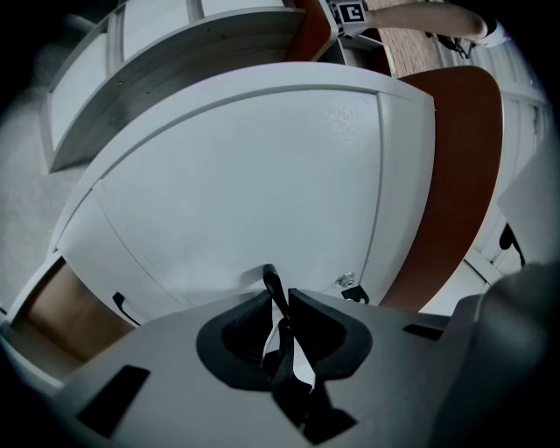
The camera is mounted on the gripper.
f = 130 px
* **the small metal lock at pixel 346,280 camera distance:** 4.7 in.
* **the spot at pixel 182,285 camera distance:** 3.5 in.
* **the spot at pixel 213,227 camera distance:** 2.8 in.
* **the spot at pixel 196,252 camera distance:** 3.0 in.
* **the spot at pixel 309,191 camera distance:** 2.8 in.
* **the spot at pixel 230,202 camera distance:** 2.6 in.
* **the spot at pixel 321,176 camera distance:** 2.7 in.
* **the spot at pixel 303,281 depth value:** 4.3 in.
